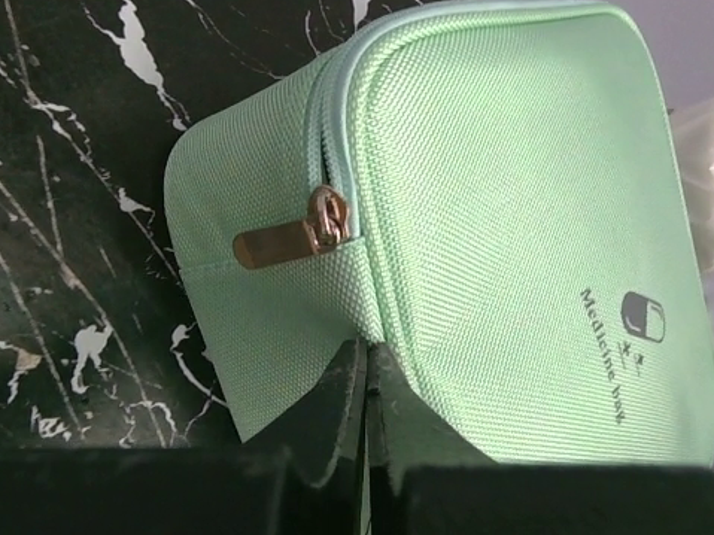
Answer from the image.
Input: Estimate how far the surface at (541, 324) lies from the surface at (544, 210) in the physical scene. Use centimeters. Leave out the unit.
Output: 3.7
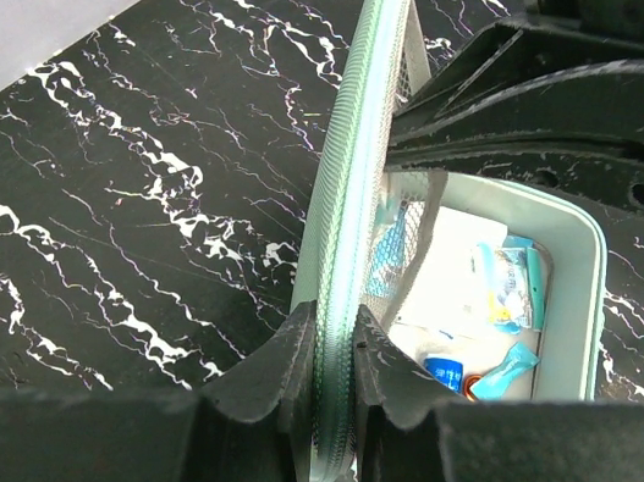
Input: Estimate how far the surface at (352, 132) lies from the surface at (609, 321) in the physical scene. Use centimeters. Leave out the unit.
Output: 43.0
